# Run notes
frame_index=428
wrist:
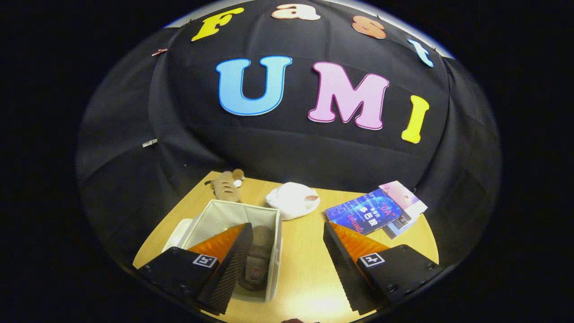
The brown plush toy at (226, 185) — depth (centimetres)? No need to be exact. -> 57
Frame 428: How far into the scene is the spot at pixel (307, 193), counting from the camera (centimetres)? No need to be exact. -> 48
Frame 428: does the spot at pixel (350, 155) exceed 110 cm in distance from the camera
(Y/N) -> N
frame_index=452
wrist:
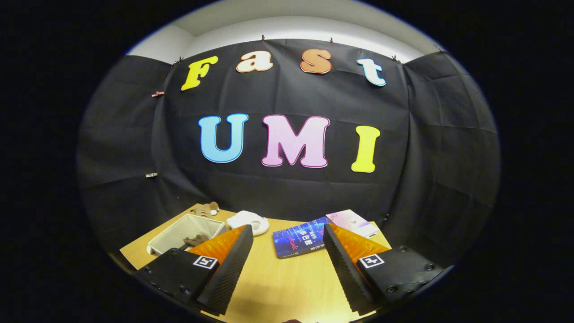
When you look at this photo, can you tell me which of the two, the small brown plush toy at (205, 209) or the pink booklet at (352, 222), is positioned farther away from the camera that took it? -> small brown plush toy
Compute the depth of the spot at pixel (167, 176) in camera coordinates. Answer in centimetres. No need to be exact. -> 83
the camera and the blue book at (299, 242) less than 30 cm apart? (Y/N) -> N
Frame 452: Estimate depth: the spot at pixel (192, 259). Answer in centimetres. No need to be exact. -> 6
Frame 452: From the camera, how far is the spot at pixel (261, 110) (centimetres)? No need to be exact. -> 74
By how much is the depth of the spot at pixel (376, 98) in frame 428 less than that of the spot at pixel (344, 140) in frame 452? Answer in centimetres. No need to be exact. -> 26
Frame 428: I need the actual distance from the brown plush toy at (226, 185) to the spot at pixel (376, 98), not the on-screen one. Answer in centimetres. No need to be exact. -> 78
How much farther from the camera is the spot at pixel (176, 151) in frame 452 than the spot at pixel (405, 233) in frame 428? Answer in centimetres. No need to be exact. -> 40
